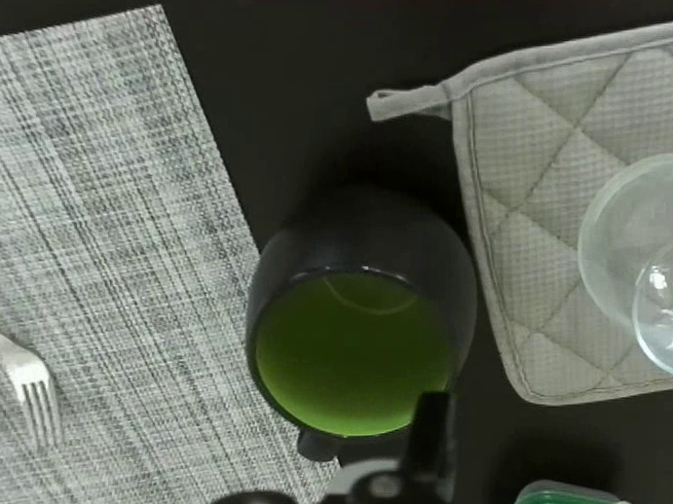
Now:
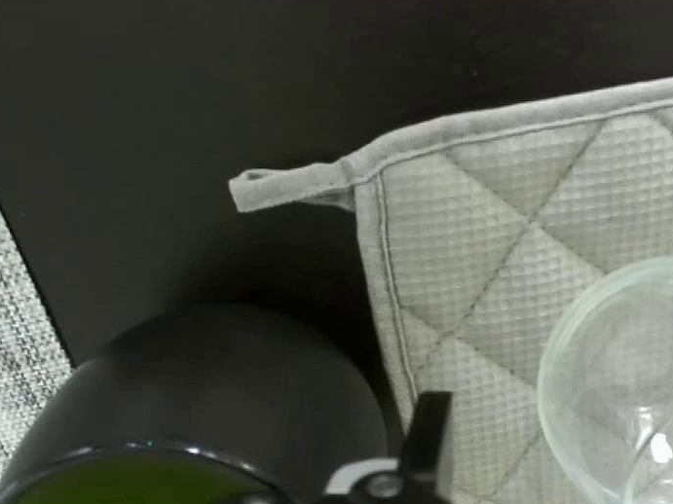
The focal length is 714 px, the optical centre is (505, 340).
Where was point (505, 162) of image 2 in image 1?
[558, 84]
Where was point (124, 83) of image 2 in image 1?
[294, 28]
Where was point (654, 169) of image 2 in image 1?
[665, 89]
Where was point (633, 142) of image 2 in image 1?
[650, 69]
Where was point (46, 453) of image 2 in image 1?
[292, 272]
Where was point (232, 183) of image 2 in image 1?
[368, 100]
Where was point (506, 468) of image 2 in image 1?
[552, 308]
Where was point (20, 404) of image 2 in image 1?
[216, 257]
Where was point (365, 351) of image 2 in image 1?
[457, 219]
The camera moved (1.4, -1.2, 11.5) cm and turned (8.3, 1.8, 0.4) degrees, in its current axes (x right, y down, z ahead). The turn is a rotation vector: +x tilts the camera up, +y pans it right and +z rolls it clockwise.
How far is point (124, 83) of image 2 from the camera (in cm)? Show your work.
Match in image 1: (294, 28)
Lens distortion: small
Without the rotation = (294, 28) rotated by (-8.3, -1.8, -0.4) degrees = (279, 144)
Parallax in x = 279 - 124 = 155 px
Pixels from centre = 279 - 505 = -226 px
Depth = (focal length * move right - pixels from centre * move ahead) / parallax = (714 * 1.4 - (-226) * 11.5) / 155 = (999.6 - (-2599)) / 155 = 3598.6 / 155 = 23.2 cm
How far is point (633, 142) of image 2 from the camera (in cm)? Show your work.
Match in image 1: (650, 69)
Lens distortion: small
Without the rotation = (650, 69) rotated by (-8.3, -1.8, -0.4) degrees = (620, 182)
Parallax in y = 182 - 142 = 40 px
Pixels from centre = 182 - 340 = -158 px
Depth = (focal length * move down - pixels from centre * move ahead) / parallax = (714 * (-1.2) - (-158) * 11.5) / 40 = (-856.8 - (-1817)) / 40 = 960.2 / 40 = 24.0 cm
